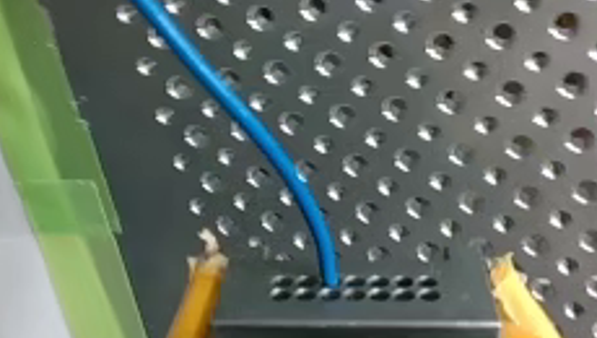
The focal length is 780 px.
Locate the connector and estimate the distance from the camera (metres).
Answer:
(356,336), 0.105 metres

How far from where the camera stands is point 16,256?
364mm

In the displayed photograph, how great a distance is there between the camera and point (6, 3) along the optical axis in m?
0.301

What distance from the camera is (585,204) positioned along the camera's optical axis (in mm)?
274

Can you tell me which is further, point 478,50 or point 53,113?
point 53,113

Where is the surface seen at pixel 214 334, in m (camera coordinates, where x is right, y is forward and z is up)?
(-0.012, 0.109, -0.023)

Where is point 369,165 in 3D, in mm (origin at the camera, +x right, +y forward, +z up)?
(27, 291, 1)

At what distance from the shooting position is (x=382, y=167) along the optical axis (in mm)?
290

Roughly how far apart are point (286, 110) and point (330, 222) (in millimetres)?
49

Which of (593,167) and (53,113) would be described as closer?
(593,167)

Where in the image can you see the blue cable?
(175,42)

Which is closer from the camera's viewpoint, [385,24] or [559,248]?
[385,24]

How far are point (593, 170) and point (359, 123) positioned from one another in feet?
0.274

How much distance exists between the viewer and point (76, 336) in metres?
0.375

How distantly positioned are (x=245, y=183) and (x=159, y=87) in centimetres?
4.9

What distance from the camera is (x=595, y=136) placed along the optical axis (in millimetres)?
262

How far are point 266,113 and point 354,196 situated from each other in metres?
0.046

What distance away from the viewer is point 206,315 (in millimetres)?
116

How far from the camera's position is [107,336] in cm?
37.0
